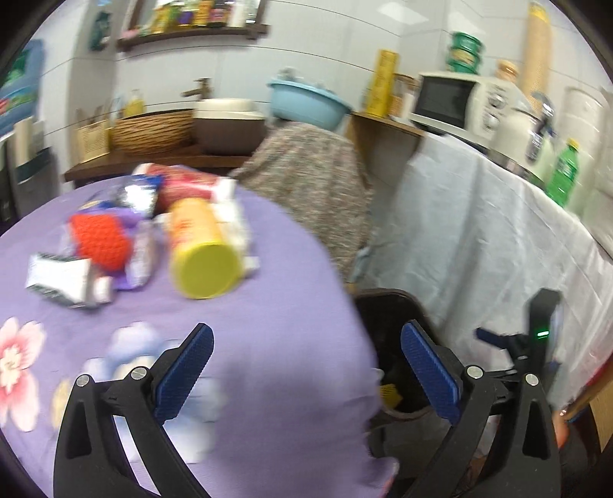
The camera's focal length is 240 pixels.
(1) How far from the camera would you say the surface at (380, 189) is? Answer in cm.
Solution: 117.5 cm
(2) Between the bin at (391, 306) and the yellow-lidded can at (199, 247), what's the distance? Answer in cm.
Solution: 48.7 cm
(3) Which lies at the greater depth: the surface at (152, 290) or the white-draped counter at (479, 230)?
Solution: the white-draped counter at (479, 230)
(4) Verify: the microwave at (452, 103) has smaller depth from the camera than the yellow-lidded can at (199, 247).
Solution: no
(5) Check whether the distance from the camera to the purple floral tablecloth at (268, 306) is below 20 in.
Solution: yes
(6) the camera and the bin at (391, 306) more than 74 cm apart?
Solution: no
